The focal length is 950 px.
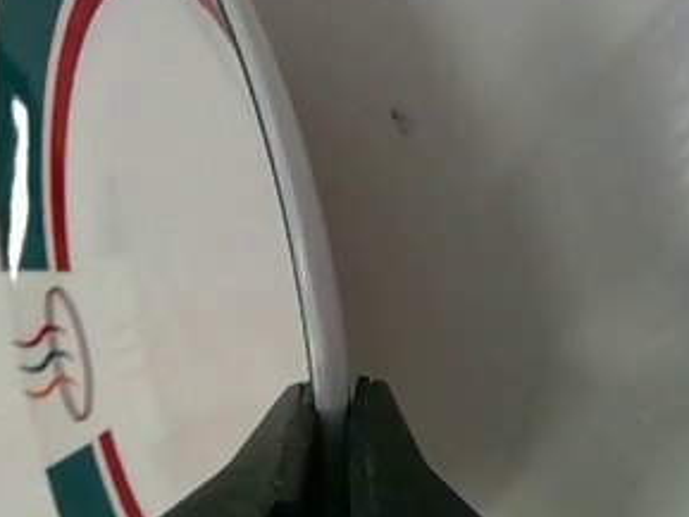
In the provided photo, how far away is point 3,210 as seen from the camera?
0.915 ft

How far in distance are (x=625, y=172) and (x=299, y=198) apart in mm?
51

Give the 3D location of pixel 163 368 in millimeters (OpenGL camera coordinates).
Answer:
(-46, -28, -244)

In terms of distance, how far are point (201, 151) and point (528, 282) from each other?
83 mm

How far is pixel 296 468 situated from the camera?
105 mm

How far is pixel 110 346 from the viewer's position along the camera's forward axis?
26.0cm

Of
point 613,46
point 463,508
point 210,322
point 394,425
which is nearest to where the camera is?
point 463,508

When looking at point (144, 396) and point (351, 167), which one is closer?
point (351, 167)

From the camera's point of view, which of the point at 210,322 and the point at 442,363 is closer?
the point at 442,363

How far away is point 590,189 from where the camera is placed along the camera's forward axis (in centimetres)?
15.0

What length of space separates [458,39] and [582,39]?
0.080 ft

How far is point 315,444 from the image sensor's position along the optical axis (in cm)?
11.7

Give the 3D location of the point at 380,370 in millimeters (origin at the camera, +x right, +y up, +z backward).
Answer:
(8, -24, -198)

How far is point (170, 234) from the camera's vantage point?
0.23 meters

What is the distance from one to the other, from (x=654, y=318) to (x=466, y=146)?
1.74 inches

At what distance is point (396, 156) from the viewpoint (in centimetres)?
18.1

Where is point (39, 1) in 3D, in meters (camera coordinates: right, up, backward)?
(-0.073, 0.062, -0.229)

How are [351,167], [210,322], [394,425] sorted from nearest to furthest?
1. [394,425]
2. [351,167]
3. [210,322]

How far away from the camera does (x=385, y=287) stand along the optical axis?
7.56 inches

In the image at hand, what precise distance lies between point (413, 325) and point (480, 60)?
0.06 metres

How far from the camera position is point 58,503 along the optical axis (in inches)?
11.44

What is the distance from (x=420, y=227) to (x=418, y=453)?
0.08m

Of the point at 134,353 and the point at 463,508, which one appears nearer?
the point at 463,508
